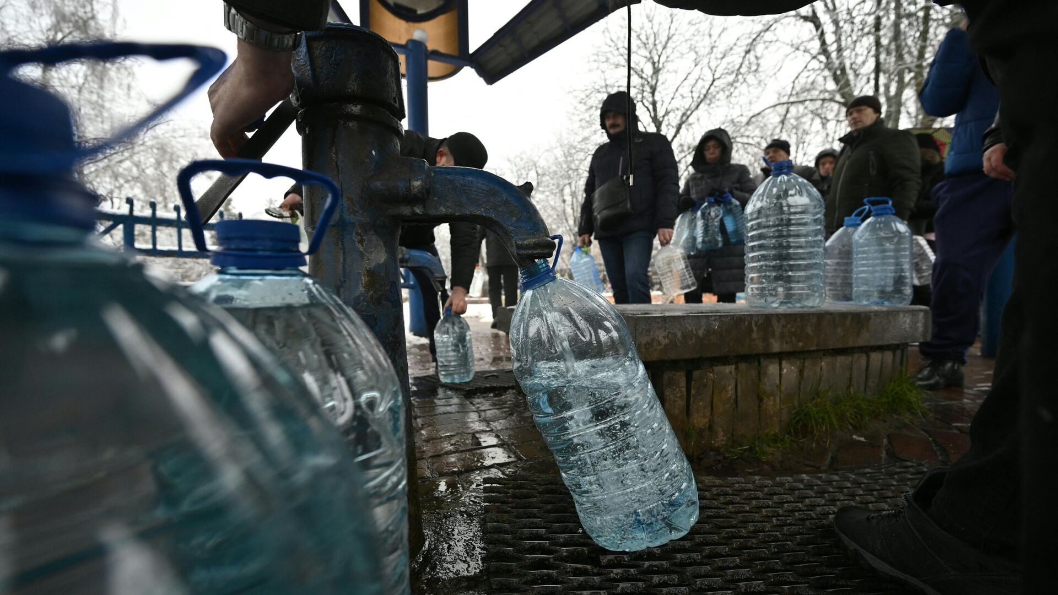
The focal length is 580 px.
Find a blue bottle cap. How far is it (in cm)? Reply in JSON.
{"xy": [257, 244], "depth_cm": 38.0}
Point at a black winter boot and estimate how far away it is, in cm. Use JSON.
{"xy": [923, 550], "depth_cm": 60.9}
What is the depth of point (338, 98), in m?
0.57
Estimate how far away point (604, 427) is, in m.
0.82
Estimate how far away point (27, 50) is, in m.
0.30
